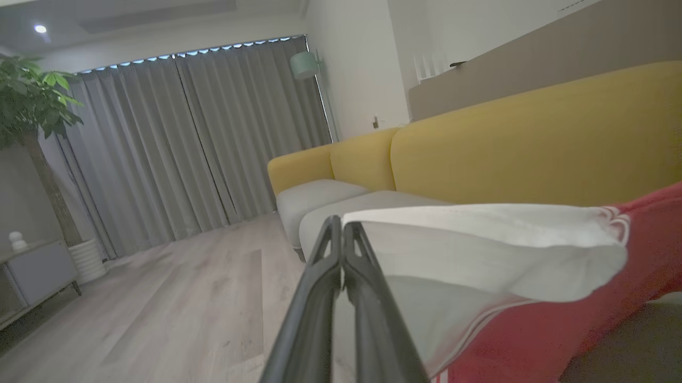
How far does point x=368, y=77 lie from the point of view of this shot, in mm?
2025 millimeters
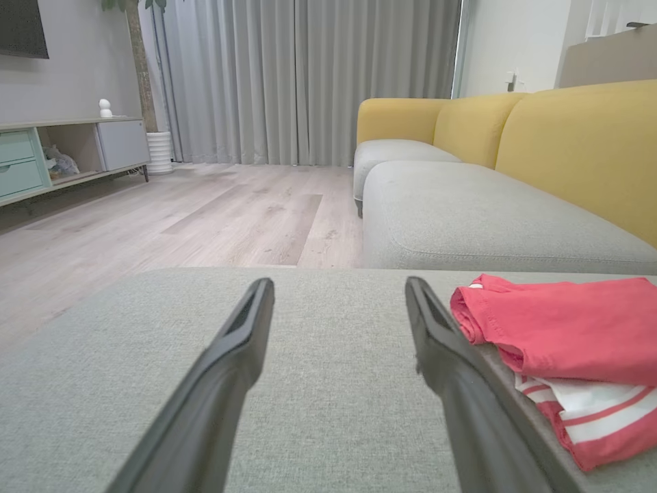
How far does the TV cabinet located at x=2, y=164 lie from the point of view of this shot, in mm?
1555 millimeters
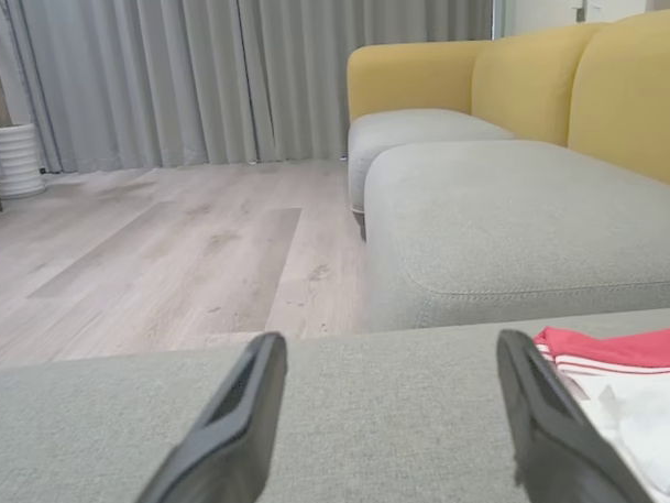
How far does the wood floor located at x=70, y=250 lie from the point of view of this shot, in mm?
1997 millimeters
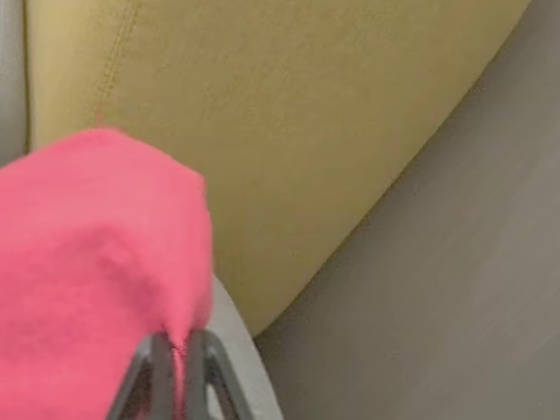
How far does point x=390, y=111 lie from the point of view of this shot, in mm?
496 millimeters
